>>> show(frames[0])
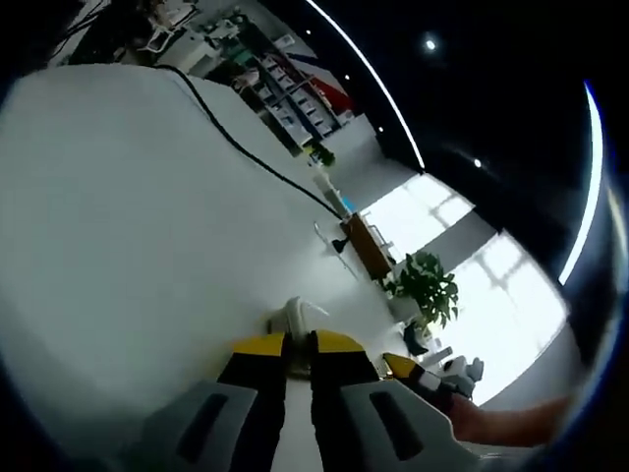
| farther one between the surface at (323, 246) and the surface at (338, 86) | surface at (338, 86) |
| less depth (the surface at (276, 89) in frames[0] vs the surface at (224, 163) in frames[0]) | surface at (224, 163) in frames[0] |
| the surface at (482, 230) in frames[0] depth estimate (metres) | 2.30 |
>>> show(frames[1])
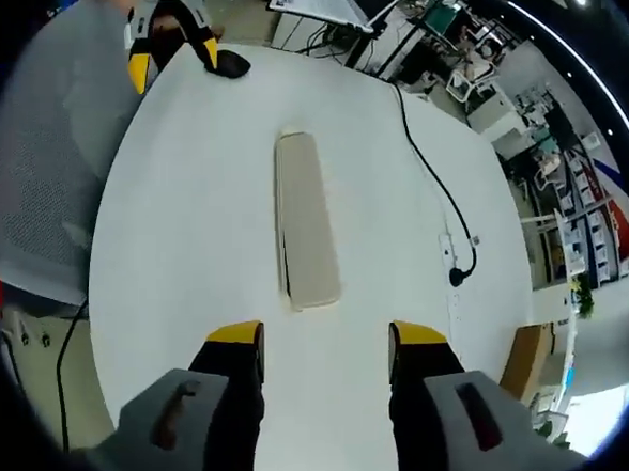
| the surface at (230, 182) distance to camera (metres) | 0.28 |
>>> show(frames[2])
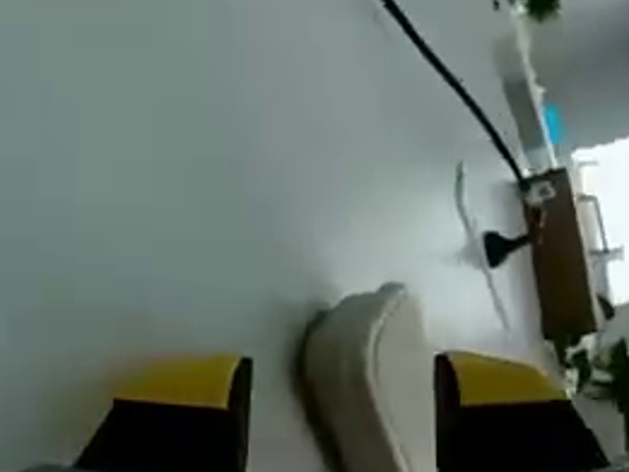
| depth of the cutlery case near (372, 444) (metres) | 0.17 |
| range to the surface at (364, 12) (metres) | 0.30 |
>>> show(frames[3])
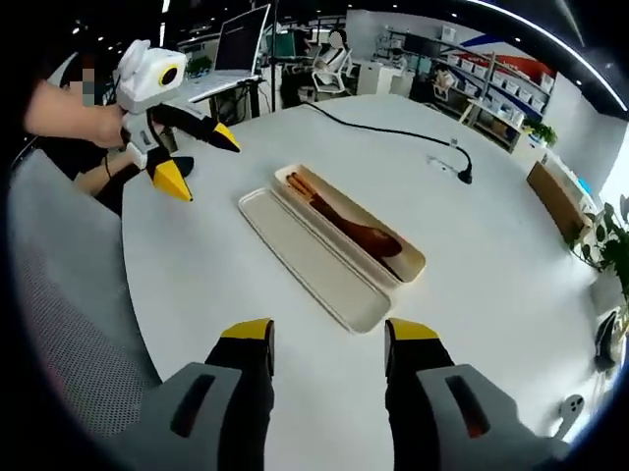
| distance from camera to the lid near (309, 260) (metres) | 0.23 |
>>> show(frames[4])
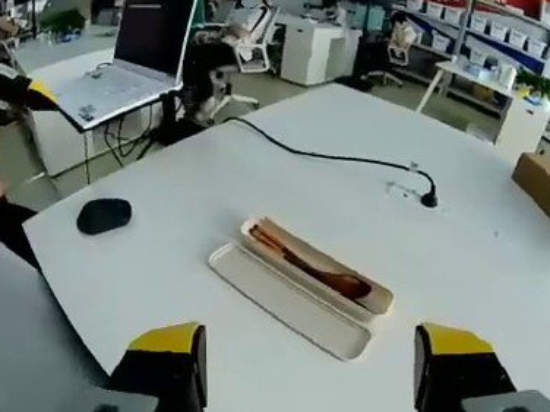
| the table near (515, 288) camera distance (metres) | 0.41 |
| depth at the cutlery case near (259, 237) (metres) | 0.47 |
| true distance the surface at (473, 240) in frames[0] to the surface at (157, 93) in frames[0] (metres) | 3.40 |
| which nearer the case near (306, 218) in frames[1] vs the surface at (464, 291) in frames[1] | case near (306, 218) in frames[1] |
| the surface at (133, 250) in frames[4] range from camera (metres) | 0.43 |
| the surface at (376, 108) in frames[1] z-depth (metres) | 0.45 |
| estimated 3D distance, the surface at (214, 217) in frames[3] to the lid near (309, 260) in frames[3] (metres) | 0.15 |
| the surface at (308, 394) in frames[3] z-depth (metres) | 0.14 |
